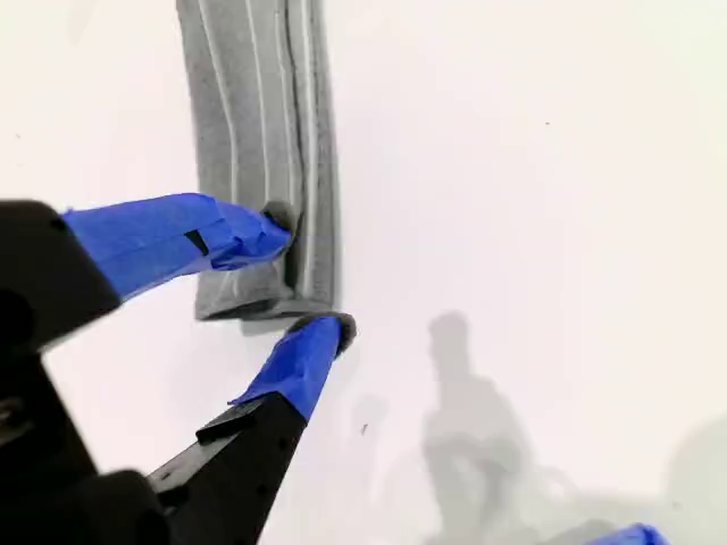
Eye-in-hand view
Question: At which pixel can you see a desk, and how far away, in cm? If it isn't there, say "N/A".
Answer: [545, 172], 20.1 cm

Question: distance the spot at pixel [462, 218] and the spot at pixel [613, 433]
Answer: 9.9 cm.

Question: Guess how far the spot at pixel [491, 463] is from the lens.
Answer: 20.1 cm.

